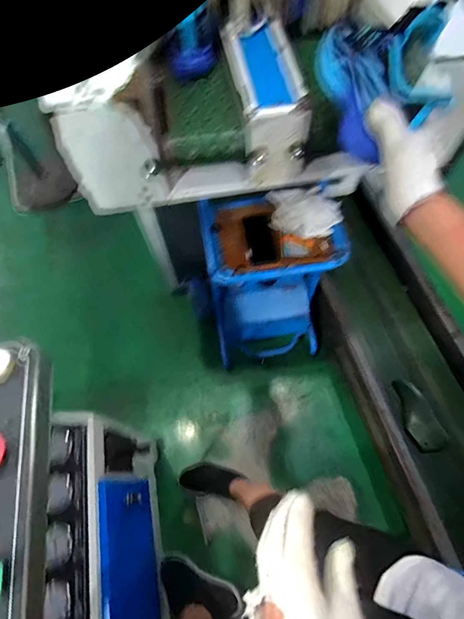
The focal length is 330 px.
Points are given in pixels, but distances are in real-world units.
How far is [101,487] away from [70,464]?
0.094 m

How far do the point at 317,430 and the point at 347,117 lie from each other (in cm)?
113.5

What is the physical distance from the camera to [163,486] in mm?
1158

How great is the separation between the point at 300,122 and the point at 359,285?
91.6cm

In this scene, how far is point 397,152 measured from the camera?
1.353ft

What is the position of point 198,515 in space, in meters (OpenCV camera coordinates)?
(-0.120, 0.725, 1.161)

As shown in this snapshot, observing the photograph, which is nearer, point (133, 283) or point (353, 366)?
point (353, 366)

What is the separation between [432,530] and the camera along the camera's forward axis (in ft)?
3.001

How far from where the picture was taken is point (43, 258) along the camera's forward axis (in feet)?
5.808

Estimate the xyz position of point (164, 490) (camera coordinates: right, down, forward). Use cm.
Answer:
(-23.7, 63.3, 115.3)

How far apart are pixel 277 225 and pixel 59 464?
2.554ft

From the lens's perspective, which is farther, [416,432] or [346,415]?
[346,415]

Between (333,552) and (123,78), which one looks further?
(123,78)

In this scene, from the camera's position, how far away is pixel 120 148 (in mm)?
550

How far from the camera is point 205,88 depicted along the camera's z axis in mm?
653

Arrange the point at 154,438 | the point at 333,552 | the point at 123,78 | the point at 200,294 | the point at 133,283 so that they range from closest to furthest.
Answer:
the point at 333,552
the point at 123,78
the point at 154,438
the point at 200,294
the point at 133,283

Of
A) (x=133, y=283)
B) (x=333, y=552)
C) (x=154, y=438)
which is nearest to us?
(x=333, y=552)

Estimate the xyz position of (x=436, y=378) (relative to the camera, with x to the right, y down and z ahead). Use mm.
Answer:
(735, 249, 1184)

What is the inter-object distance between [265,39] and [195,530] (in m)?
1.386

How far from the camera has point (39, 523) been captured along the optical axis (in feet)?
1.294

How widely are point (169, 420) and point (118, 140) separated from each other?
102.0cm

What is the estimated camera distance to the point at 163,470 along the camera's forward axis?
1183mm

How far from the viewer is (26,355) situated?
0.455 meters
